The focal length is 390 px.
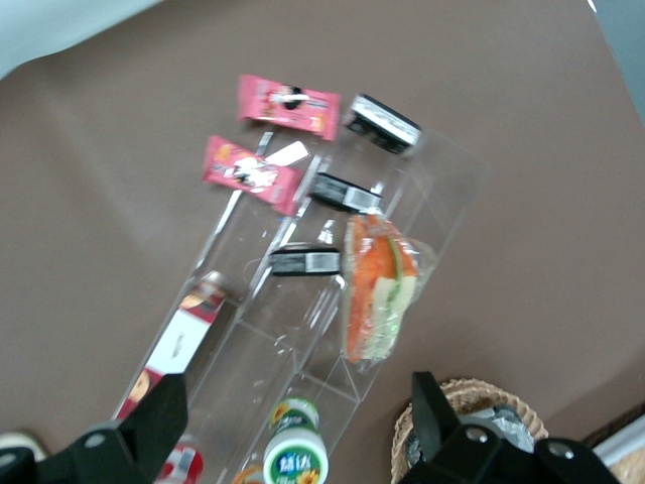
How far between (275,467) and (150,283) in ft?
1.03

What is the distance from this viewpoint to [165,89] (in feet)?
1.69

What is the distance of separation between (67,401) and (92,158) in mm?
335

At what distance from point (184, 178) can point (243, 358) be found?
26.1cm

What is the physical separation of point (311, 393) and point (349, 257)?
0.29 m

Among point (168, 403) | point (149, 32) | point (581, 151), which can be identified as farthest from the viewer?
point (581, 151)

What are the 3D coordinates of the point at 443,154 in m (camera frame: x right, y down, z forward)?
(0.168, -0.126, 0.556)

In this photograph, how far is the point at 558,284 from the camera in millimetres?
585

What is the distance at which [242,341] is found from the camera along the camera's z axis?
54.5 centimetres

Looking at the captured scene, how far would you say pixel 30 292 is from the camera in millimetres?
517

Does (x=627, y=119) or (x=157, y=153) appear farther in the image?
(x=627, y=119)

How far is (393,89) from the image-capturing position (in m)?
0.54

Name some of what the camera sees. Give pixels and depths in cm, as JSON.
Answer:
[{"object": "sandwich", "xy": [378, 287], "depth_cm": 31.2}, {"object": "green-lidded cup", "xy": [294, 467], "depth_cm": 32.6}]

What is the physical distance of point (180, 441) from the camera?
54.2 cm

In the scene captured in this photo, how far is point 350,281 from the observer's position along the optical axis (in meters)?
0.34

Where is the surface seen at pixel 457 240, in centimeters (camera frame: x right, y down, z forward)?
(19.0, -0.3, 56.6)

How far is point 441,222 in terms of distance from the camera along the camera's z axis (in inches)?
22.13

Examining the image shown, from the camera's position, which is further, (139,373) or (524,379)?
(524,379)
